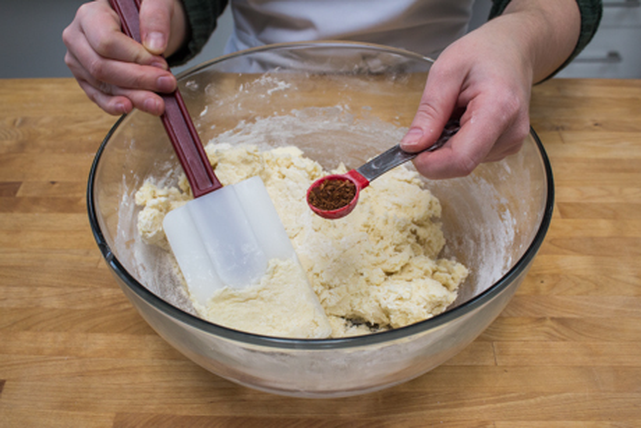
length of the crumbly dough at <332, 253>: 22 centimeters
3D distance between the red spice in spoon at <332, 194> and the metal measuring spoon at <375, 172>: 3 centimeters
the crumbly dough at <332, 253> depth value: 38 centimeters
